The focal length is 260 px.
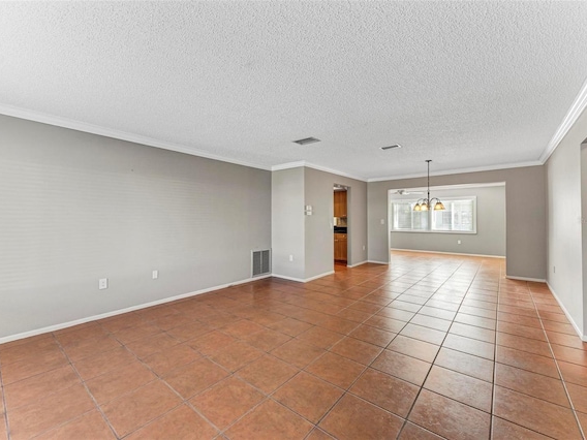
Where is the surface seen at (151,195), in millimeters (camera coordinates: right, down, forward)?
(-2136, -364, 3868)

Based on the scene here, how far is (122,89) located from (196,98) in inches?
25.7

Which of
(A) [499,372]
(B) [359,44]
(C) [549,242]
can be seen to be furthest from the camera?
(C) [549,242]

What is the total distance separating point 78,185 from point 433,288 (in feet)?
19.1

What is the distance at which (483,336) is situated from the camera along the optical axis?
9.93ft

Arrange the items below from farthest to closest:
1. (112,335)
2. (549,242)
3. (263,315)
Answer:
(549,242), (263,315), (112,335)

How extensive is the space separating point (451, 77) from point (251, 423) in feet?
9.82

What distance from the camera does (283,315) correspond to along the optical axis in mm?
3576

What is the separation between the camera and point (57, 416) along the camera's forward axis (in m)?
1.70

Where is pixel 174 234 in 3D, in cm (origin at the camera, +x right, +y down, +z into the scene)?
(-192, 24, 415)

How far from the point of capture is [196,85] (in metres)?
2.32

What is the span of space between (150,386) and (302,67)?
9.08 feet

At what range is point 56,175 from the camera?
3.00m

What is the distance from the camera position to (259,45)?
179cm

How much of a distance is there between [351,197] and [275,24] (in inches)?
228

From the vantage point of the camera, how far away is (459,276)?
6.10m

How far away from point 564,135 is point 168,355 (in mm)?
5446

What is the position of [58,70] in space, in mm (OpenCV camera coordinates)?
(-1897, -1202, 2050)

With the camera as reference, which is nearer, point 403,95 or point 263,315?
point 403,95

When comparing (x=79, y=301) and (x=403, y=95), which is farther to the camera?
(x=79, y=301)

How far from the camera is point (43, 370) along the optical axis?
222 cm

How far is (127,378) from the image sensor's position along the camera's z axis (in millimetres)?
2135

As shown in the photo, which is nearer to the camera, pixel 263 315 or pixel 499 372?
pixel 499 372
